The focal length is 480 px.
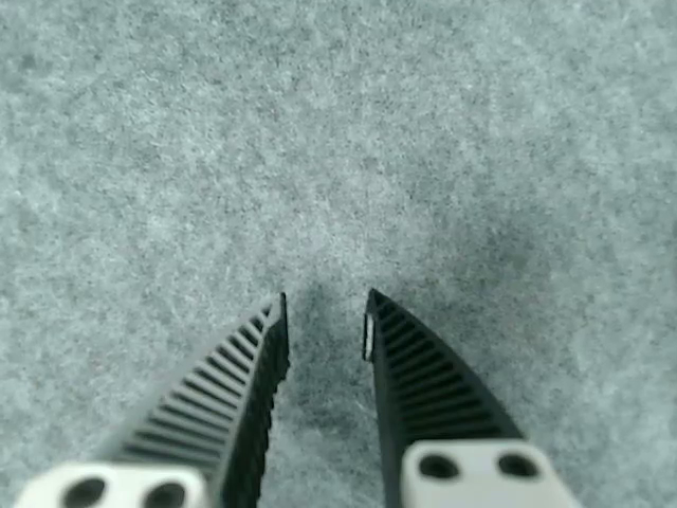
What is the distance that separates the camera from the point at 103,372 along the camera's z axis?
13.7cm

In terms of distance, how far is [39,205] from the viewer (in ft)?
0.427

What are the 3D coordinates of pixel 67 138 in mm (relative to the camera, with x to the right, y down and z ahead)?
(-71, -30, 130)

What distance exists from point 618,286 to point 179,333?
0.136 meters

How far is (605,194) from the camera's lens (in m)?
0.152

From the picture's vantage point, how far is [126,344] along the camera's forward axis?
0.443 ft

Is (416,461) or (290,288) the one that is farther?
(290,288)

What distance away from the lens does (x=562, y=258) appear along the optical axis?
151mm

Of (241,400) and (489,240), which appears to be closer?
(241,400)

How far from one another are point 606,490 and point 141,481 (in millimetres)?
155

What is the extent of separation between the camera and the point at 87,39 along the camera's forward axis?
130 millimetres

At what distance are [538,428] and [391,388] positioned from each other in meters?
0.086

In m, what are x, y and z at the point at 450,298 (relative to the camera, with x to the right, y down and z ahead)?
(0.037, 0.015, 0.147)

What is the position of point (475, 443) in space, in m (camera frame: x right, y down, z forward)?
(0.024, 0.031, 0.078)

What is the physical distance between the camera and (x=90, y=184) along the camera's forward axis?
0.131 metres

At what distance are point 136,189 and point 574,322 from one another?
0.452ft

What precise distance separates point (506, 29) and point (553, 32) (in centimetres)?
1.5

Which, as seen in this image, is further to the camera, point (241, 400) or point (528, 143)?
point (528, 143)

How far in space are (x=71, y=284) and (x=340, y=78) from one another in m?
0.095

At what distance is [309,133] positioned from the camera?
139 mm

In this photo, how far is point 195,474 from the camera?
0.069m
